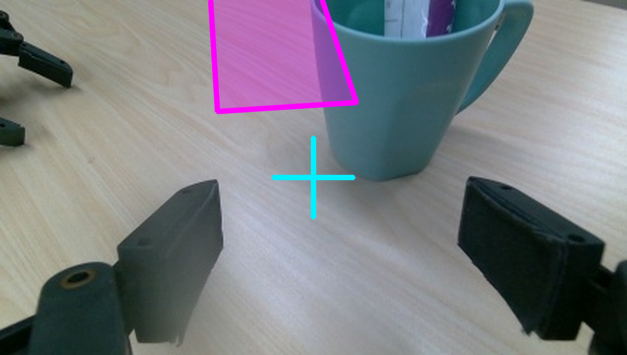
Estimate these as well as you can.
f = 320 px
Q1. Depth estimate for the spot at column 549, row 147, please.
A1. That's 0.215 m.

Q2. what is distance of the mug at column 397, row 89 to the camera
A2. 0.141 m, roughly.

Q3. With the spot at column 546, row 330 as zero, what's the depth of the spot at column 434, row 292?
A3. That's about 0.096 m.

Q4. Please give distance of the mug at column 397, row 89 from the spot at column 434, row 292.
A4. Best guess: 0.102 m.

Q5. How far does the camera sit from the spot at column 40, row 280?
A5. Roughly 0.182 m.

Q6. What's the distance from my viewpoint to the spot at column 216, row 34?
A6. Around 0.341 m.

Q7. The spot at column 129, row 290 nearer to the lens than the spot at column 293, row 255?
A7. yes

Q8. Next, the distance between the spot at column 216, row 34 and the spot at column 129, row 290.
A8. approx 0.333 m

